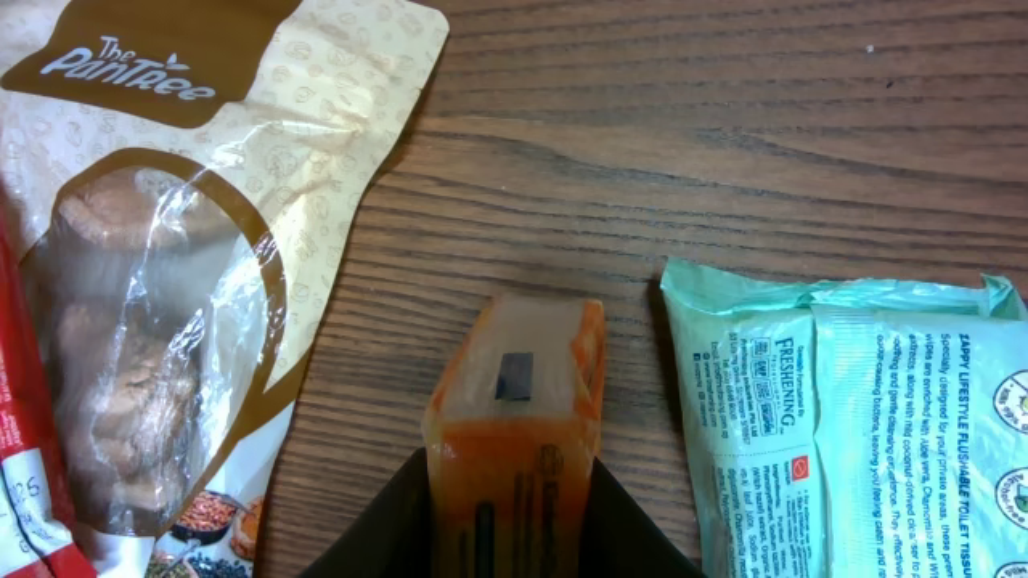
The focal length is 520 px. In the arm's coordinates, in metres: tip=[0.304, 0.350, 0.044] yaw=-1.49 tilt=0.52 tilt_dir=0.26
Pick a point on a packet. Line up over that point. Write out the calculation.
Packet: at (511, 415)
Spot straight below the gripper: (508, 478)
Gap right in the picture ≈ 0.002 m
Gap up in the picture ≈ 0.015 m
Picture right, in the arm's axes = (cos(yaw), sin(yaw)) = (cos(-1.49), sin(-1.49)) = (0.081, -0.997)
Picture up, in the arm's axes = (-sin(yaw), cos(yaw)) = (0.997, 0.081)
Move = gap right · picture right + gap up · picture up = 0.002 · (0.081, -0.997) + 0.015 · (0.997, 0.081) = (0.015, -0.001) m
Target = tip + move = (0.304, 0.350) + (0.015, -0.001) = (0.319, 0.349) m
Length of the move = √(0.015² + (-0.001)²) = 0.015 m
Lined up before moving (within 0.02 m)? 0.015 < 0.02, so yes
